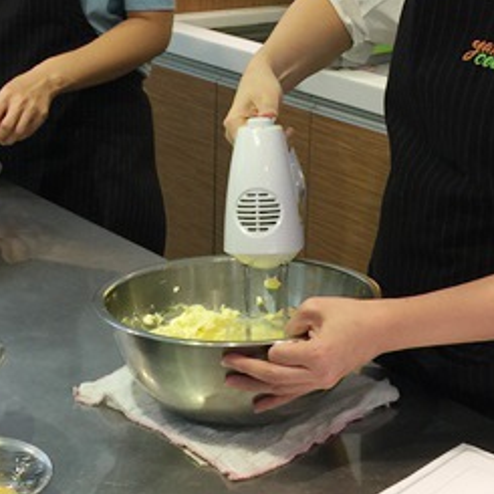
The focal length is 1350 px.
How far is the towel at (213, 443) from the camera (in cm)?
143.1
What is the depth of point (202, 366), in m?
1.35
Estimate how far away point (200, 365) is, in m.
1.35
